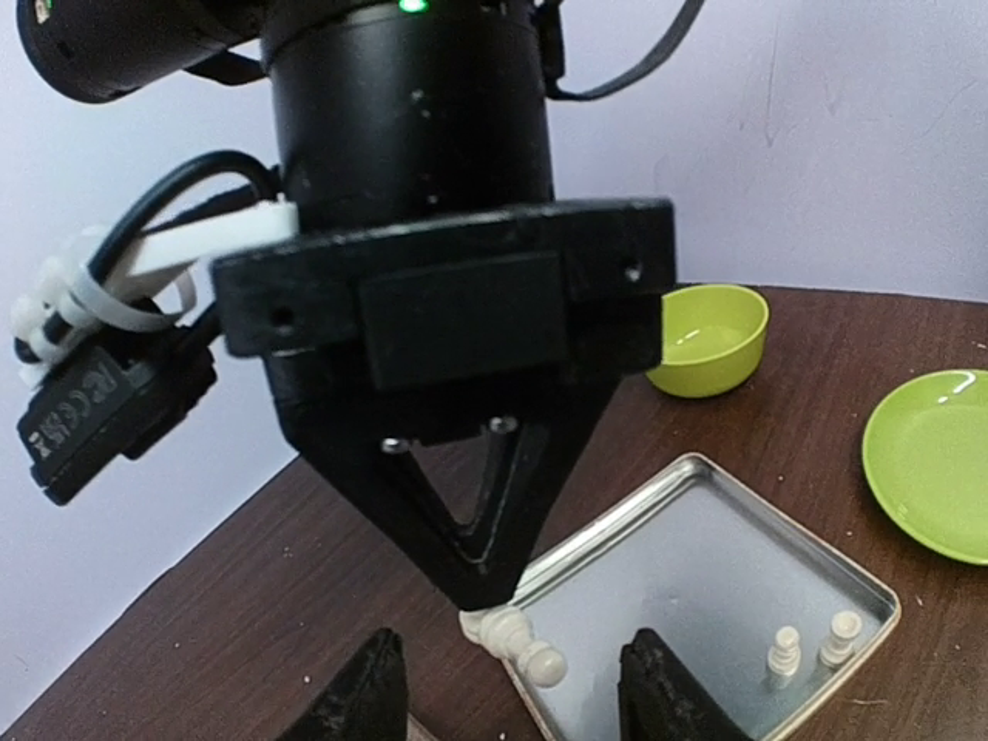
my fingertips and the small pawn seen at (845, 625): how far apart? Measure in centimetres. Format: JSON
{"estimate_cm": 16.7}
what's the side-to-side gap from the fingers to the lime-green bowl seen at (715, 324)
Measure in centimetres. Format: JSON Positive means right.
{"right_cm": 16.9}
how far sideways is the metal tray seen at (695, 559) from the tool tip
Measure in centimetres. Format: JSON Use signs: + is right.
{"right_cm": 10.2}
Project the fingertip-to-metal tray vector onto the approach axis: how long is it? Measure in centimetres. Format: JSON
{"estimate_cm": 14.2}
